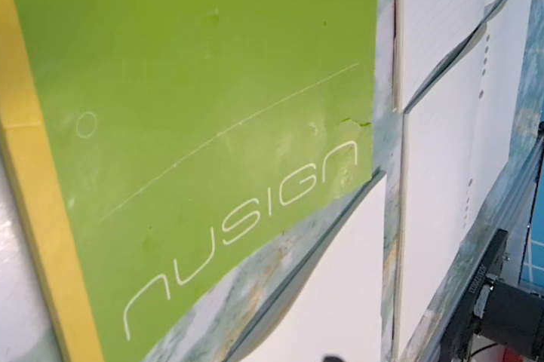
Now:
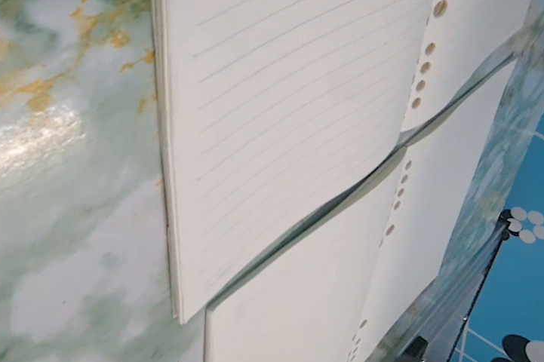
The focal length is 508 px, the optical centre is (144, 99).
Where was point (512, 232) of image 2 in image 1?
out of view
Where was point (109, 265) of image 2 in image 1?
[376, 60]
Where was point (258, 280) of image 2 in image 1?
[425, 104]
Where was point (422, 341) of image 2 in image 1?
[502, 232]
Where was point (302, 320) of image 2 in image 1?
[443, 155]
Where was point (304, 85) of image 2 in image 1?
out of view
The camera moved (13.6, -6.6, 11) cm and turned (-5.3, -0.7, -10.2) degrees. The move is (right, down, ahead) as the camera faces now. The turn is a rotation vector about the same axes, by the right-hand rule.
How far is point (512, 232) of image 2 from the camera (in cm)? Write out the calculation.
In image 1: out of view, so can't triangulate
Depth by eye ≈ 66.0 cm
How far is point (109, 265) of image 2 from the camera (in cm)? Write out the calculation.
In image 1: (376, 60)
Lens distortion: small, but non-square pixels can throw off triangulation
Depth by eye ≈ 14.7 cm
